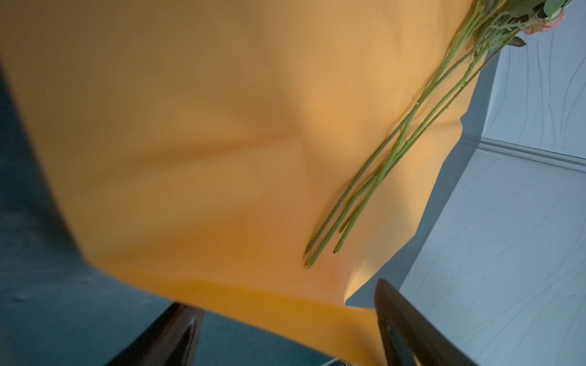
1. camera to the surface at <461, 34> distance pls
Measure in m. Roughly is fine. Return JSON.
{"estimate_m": 0.25}
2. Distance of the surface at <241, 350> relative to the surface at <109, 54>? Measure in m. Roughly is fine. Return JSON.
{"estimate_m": 0.23}
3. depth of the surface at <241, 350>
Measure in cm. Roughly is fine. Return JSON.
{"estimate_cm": 19}
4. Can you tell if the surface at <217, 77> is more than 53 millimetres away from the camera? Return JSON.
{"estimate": true}
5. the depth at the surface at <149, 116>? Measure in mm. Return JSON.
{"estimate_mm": 83}
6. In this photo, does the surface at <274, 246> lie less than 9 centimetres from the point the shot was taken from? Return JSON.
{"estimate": false}
